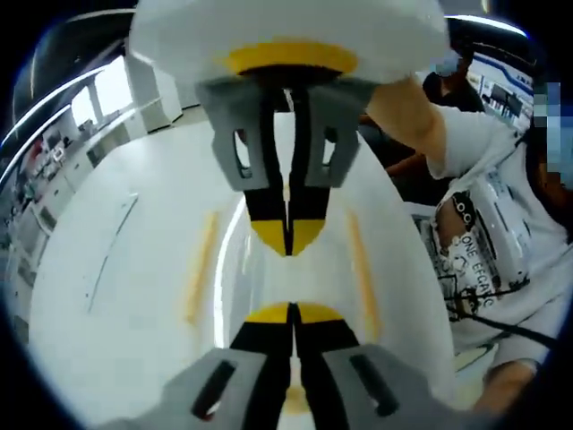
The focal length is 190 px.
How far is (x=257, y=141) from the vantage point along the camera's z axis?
3.31 inches

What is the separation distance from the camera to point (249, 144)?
8.5cm

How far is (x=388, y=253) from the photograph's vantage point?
0.748ft

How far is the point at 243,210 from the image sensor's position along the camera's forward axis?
0.954ft

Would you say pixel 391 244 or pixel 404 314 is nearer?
pixel 404 314

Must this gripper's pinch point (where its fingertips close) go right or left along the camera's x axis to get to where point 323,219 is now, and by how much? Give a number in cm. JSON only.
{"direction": "right", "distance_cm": 2.3}

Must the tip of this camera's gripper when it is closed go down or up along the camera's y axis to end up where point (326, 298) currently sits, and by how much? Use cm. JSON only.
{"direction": "down", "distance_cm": 4.5}

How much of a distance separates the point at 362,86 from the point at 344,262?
0.20 meters

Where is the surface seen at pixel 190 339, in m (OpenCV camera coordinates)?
(-0.115, 0.145, 0.159)

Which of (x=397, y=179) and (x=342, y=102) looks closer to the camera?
(x=342, y=102)

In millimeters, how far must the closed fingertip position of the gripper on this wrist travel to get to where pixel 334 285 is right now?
102

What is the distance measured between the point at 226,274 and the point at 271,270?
5.8 cm

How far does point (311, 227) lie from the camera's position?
0.12 meters

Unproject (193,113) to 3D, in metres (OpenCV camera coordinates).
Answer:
(-2.125, -2.224, 3.351)

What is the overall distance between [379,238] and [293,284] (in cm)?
13.6

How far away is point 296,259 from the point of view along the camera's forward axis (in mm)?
231

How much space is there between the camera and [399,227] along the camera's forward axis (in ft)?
0.84

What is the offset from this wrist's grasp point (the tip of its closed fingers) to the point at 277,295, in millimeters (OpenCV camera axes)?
(-12, 42, 76)

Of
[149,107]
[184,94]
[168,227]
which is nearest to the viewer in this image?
[168,227]

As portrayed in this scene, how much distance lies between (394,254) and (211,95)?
10.26 inches

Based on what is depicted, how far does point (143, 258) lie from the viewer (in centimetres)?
23.2

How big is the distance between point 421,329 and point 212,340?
0.790 ft

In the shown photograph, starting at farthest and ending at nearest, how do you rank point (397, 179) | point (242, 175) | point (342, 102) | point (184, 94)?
point (184, 94)
point (397, 179)
point (242, 175)
point (342, 102)

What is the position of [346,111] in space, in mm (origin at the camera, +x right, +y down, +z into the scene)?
(25, -45, 72)

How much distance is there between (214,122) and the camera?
0.08m

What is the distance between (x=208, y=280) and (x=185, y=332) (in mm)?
76
